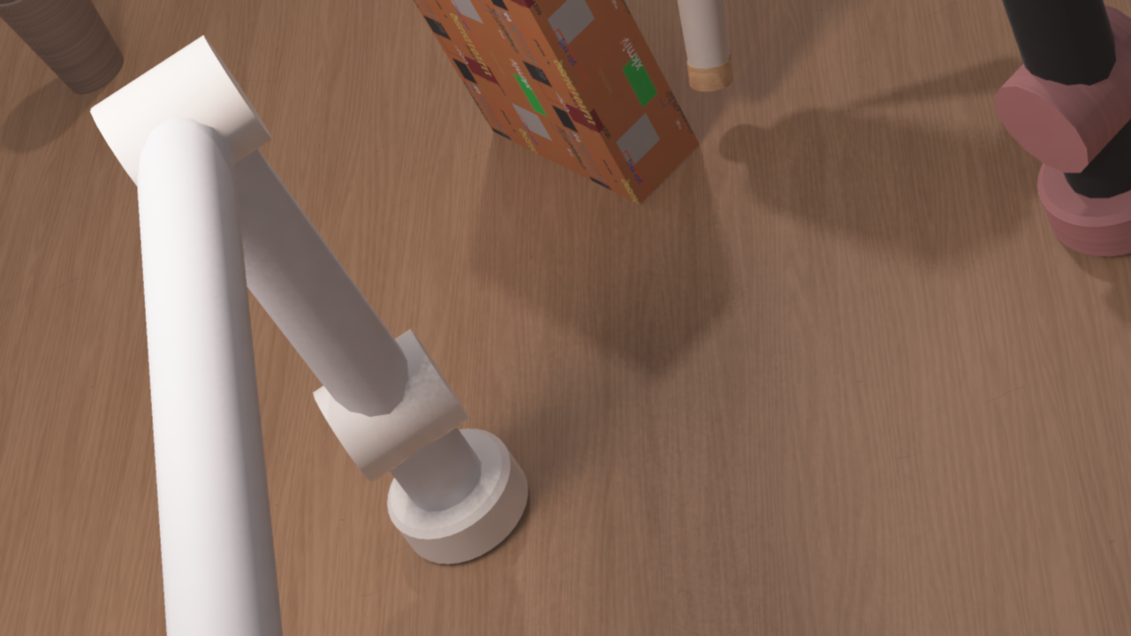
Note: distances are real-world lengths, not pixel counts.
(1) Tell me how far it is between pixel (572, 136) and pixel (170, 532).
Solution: About 63 centimeters.
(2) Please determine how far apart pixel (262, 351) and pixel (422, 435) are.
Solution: About 31 centimeters.
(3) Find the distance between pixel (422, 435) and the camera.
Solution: About 139 centimeters.
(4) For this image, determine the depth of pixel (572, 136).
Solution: About 160 centimeters.
